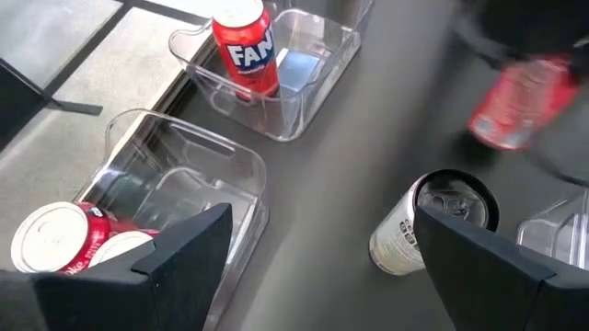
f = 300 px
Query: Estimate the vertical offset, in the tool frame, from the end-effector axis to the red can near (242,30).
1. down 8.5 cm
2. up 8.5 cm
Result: 2
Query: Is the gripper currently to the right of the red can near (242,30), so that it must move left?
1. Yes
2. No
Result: 1
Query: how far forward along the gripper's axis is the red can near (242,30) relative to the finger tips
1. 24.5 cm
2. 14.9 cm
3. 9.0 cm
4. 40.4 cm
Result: 1
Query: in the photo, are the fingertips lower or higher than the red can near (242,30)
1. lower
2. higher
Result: 1
